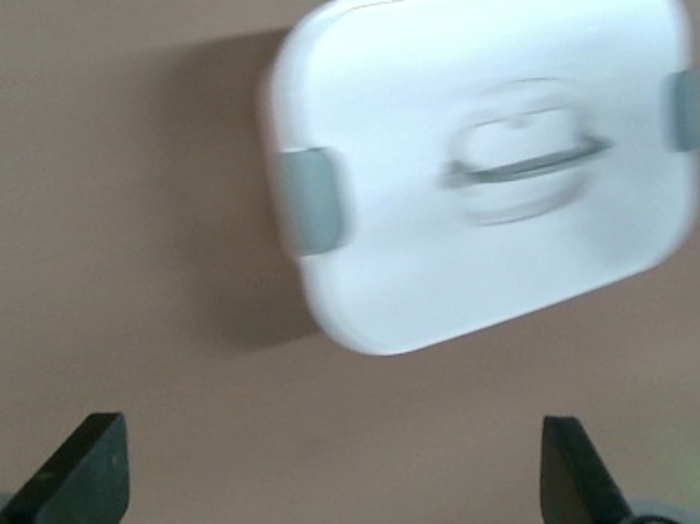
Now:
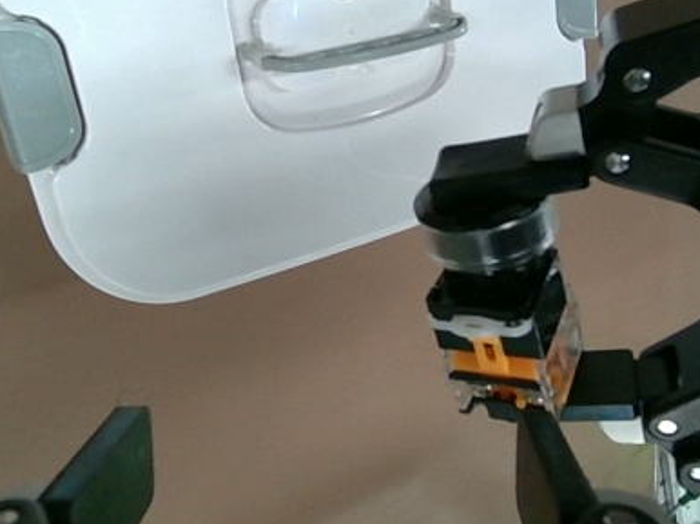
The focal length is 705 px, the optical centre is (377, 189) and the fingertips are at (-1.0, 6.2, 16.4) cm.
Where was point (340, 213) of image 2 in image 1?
[514, 286]
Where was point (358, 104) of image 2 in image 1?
[527, 204]
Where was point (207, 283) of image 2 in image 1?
[422, 339]
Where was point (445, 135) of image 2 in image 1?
[589, 226]
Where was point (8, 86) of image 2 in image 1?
[310, 193]
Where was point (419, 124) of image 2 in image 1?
[571, 218]
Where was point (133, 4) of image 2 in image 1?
[388, 136]
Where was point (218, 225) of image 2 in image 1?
[432, 294]
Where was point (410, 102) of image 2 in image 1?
[565, 202]
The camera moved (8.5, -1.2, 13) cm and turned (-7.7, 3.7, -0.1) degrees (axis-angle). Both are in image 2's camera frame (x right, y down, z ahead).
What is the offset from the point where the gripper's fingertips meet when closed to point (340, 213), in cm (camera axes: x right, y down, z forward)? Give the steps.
In image 1: (514, 286)
Lens distortion: small
With the camera's turn undone = (514, 286) rotated by (7.7, -3.7, 0.1) degrees = (466, 190)
Disparity in x = 466 - 340 = 126 px
Pixels from centre = 466 - 377 = 89 px
Depth = (focal length * move right - pixels from centre * move ahead) / disparity = (705 * 8.5 - 89 * 13) / 126 = (5992.5 - 1157) / 126 = 4835.5 / 126 = 38.4 cm
Right of the camera = (x - centre x) * depth / focal length = (340 - 377) * 38.4 / 705 = -2.0 cm
Down from the camera = (y - centre y) * depth / focal length = (213 - 189) * 38.4 / 705 = 1.3 cm
From the fingertips = (right, down, depth) - fingertips = (-2.0, 1.3, 38.4) - (-1.0, 6.2, 16.4) = (-1.0, -4.9, 22.0) cm
Between the fingers? no
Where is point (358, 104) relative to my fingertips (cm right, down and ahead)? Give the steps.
In image 1: (527, 204)
Lens distortion: small
With the camera's turn undone = (527, 204) rotated by (7.7, -3.7, 0.1) degrees = (481, 109)
Disparity in x = 481 - 358 = 123 px
Pixels from centre = 481 - 377 = 104 px
Depth = (focal length * move right - pixels from centre * move ahead) / disparity = (705 * 8.5 - 104 * 13) / 123 = (5992.5 - 1352) / 123 = 4640.5 / 123 = 37.7 cm
Right of the camera = (x - centre x) * depth / focal length = (358 - 377) * 37.7 / 705 = -1.0 cm
Down from the camera = (y - centre y) * depth / focal length = (104 - 189) * 37.7 / 705 = -4.5 cm
From the fingertips = (right, down, depth) - fingertips = (-1.0, -4.5, 37.7) - (-1.0, 6.2, 16.4) = (0.0, -10.7, 21.3) cm
Between the fingers? no
